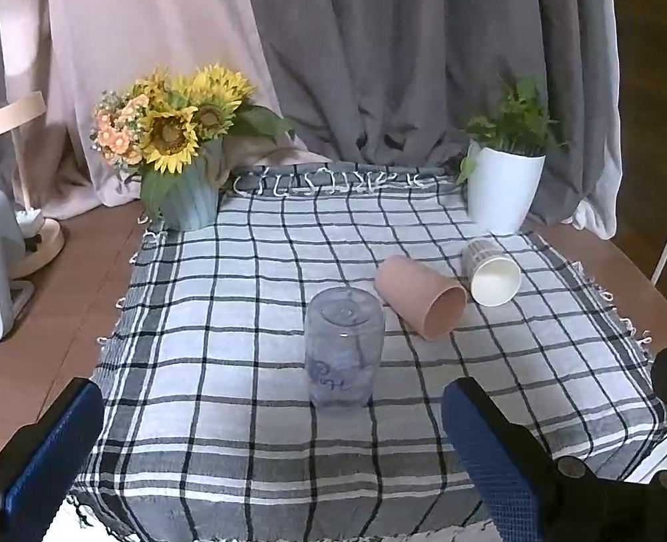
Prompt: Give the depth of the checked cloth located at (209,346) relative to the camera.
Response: Close to 46.0 cm.

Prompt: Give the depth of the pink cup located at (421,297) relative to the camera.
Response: Close to 45.8 cm.

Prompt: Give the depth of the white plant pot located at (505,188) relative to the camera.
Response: Close to 64.4 cm.

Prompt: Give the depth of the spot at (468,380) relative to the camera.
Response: Close to 11.0 cm.

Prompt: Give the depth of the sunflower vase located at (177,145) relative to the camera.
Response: Close to 51.8 cm.

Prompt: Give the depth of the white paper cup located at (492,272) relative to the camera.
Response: Close to 52.4 cm.

